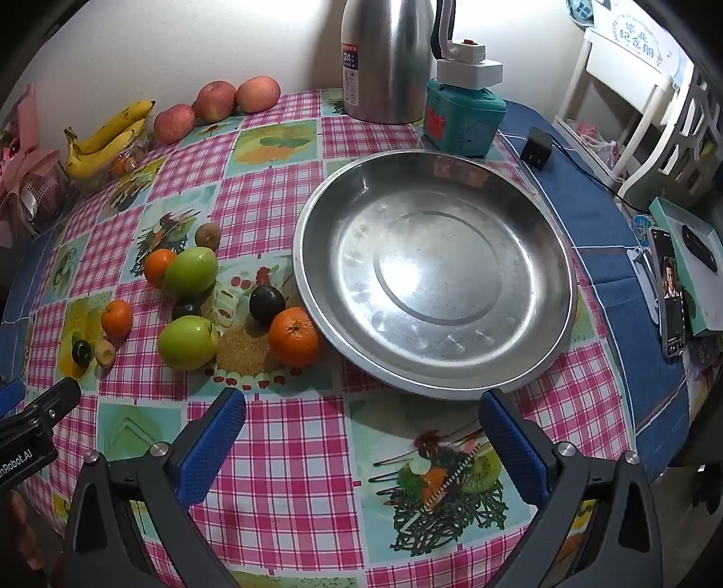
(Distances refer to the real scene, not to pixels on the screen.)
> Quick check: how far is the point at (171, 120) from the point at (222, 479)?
50.4cm
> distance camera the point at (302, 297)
17.7cm
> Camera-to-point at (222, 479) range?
15.1cm
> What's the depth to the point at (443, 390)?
15.2cm
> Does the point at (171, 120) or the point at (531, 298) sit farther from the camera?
the point at (171, 120)
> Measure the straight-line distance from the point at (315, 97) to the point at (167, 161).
26.5cm
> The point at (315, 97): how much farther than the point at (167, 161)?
6.2cm
